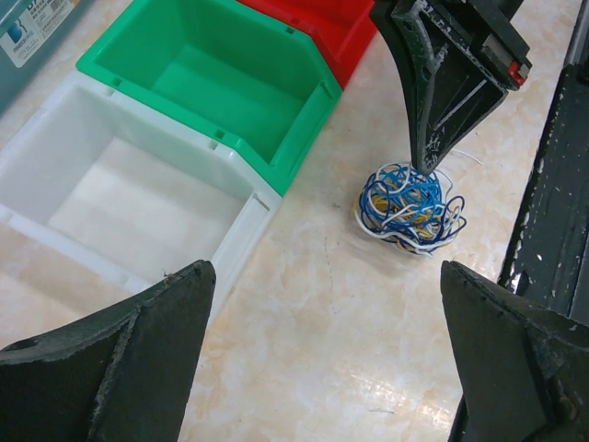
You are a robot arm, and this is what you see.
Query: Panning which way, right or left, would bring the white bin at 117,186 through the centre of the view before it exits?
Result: Left
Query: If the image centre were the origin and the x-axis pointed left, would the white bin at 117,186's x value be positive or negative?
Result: Positive
